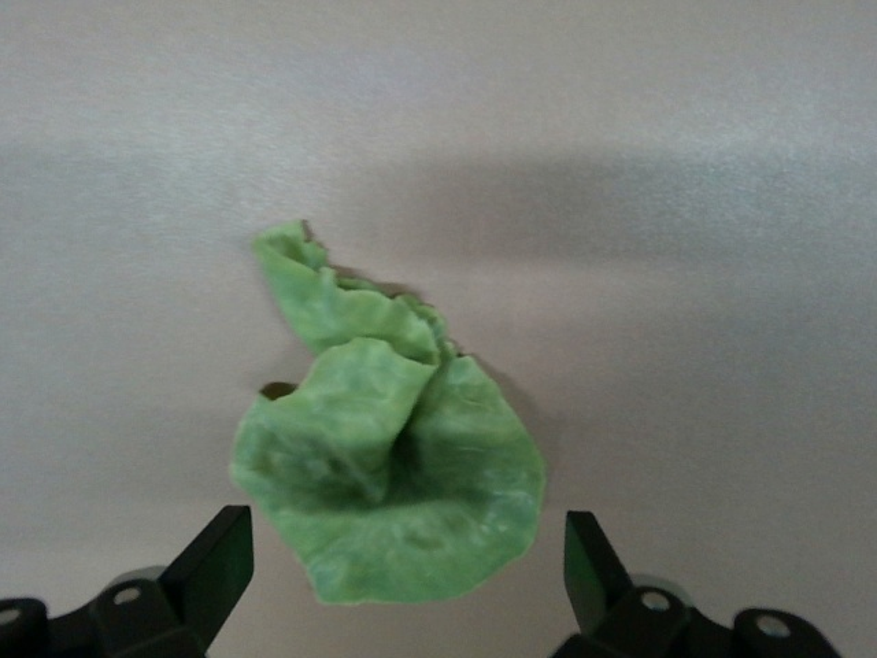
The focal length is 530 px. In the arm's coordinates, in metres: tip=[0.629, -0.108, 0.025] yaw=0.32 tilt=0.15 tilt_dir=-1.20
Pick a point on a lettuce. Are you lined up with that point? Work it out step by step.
Lettuce: at (398, 472)
Going straight down, the gripper lands at: (413, 492)
Gap right in the image ~ -0.006 m
Gap up in the image ~ 0.008 m
Image right, in the arm's axes = (cos(yaw), sin(yaw)) = (cos(0.32), sin(0.32)) = (0.949, 0.315)
Image up, in the arm's axes = (-sin(yaw), cos(yaw)) = (-0.315, 0.949)
Move = gap right * image right + gap up * image up = -0.006 * (0.949, 0.315) + 0.008 * (-0.315, 0.949) = (-0.008, 0.006) m
Goal = tip + move = (0.629, -0.108) + (-0.008, 0.006) = (0.621, -0.102) m
Distance to move = sqrt((-0.008)**2 + 0.006**2) = 0.010 m
Lined up (within 0.02 m)? 0.010 < 0.02, so yes
